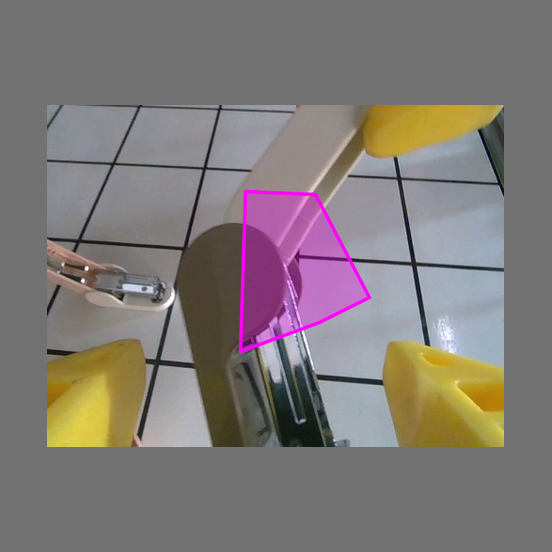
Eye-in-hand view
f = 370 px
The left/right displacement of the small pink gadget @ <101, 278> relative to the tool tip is 12.6 cm left.
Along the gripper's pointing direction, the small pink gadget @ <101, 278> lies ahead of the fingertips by 17.2 cm.
